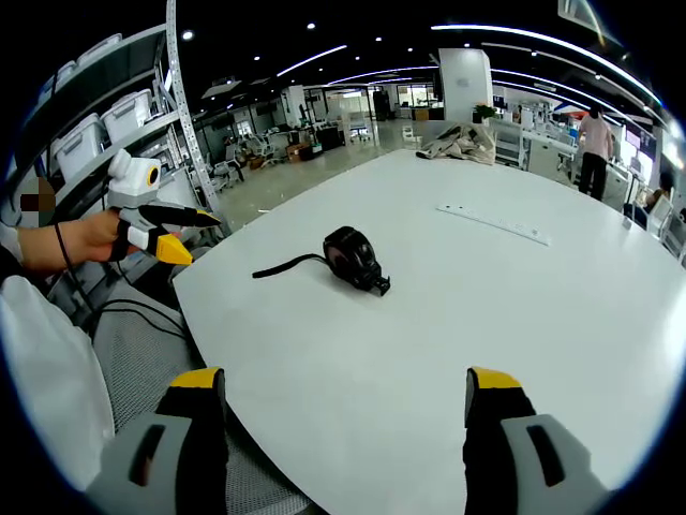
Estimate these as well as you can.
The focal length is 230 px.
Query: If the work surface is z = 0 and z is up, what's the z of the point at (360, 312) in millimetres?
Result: About 0 mm.
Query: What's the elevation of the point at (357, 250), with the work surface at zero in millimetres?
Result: About 70 mm.
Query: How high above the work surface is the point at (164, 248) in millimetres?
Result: About 182 mm.
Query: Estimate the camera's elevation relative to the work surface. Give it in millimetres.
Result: About 258 mm.
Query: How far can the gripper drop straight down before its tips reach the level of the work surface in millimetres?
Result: About 132 mm.
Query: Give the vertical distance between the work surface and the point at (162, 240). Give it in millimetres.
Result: About 191 mm.
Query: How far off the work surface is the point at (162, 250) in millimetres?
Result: About 180 mm.
